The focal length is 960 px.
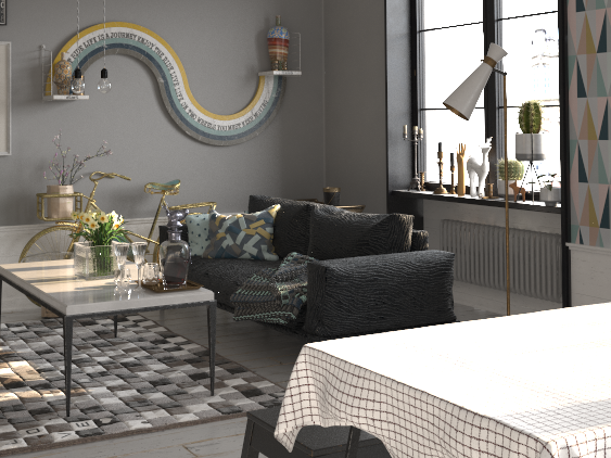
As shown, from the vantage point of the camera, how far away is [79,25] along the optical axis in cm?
688

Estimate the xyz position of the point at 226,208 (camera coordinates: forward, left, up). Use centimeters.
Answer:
(762, 63, 16)

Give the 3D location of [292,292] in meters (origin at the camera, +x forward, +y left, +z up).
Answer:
(5.13, 0.07, -0.33)

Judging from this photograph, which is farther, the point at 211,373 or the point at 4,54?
the point at 4,54

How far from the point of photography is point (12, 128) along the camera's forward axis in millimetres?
6725

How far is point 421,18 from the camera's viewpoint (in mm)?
7119

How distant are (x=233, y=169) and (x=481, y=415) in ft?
19.5

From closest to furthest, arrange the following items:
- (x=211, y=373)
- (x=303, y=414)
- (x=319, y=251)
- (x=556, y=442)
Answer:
(x=556, y=442), (x=303, y=414), (x=211, y=373), (x=319, y=251)

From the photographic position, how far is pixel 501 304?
6.65 meters

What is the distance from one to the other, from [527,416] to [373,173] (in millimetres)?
5679

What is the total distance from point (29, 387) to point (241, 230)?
197 cm

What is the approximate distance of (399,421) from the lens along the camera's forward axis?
78.7 inches

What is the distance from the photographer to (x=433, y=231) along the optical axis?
7269mm

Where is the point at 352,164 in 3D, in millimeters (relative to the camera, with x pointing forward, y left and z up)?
(7658, -371, 514)

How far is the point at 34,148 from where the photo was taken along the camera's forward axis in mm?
6814

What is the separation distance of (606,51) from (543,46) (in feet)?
149

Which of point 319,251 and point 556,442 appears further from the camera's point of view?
point 319,251

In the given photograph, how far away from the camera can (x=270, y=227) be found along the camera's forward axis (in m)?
6.37

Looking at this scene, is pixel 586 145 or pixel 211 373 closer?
pixel 211 373

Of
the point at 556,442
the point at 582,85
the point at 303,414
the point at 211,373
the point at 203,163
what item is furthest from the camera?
the point at 203,163

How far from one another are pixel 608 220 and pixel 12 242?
13.1 feet

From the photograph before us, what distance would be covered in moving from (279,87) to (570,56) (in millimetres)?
2792

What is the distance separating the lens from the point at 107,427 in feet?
13.8
